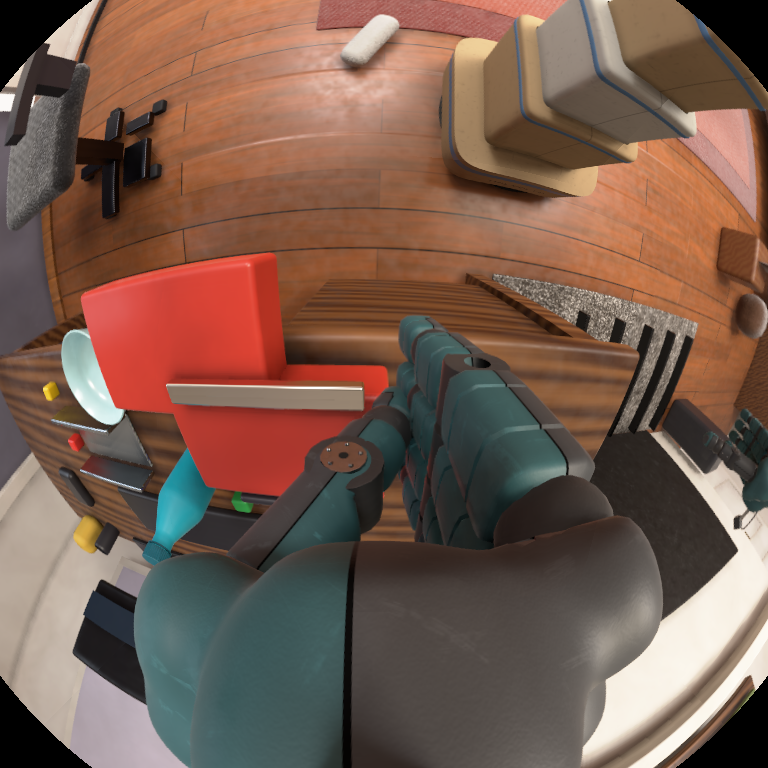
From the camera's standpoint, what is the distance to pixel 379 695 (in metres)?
0.014

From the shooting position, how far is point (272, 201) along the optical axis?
81.3 centimetres

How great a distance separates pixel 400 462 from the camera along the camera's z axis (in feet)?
0.427

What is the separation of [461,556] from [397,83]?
3.884 ft

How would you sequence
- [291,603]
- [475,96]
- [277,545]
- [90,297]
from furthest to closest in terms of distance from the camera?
[475,96] > [90,297] > [277,545] > [291,603]

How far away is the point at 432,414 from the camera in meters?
0.122

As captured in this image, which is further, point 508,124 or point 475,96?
point 475,96

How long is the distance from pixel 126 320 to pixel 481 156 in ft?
2.853

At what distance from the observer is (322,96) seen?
2.039ft

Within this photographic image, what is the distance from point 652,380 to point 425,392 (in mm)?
1655

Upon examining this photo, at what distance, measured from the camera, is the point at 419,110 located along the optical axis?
2.172 feet

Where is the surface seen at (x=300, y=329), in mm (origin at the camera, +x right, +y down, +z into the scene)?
(-93, -60, 310)

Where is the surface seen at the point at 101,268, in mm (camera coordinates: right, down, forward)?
(-1343, -549, 833)

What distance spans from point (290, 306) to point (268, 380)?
0.880 meters

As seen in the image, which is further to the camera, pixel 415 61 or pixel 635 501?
pixel 635 501

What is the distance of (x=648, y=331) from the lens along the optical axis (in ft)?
2.948

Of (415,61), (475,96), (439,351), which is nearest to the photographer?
(439,351)

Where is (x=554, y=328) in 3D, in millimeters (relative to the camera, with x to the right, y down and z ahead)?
(309, -100, 458)

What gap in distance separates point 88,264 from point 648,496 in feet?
9.653

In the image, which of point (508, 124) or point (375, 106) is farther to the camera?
point (375, 106)

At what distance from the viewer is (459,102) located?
1.688 ft

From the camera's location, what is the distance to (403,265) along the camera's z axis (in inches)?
37.41

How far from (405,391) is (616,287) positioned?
1.382 meters
